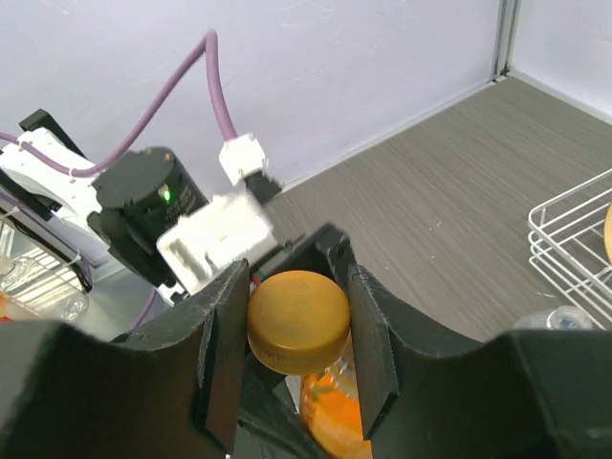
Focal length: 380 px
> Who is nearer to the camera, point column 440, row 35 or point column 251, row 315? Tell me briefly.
point column 251, row 315
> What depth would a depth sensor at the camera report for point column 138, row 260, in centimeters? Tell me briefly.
Depth: 26.0 centimeters.
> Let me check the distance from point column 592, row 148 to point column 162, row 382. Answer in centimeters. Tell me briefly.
About 78.8 centimeters.
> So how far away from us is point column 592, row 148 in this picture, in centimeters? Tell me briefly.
Estimated at 63.5 centimeters.
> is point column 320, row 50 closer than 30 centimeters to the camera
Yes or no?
No
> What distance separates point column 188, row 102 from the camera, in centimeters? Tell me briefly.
Maybe 64.5 centimeters.
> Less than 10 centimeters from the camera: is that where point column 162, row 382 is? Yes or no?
Yes
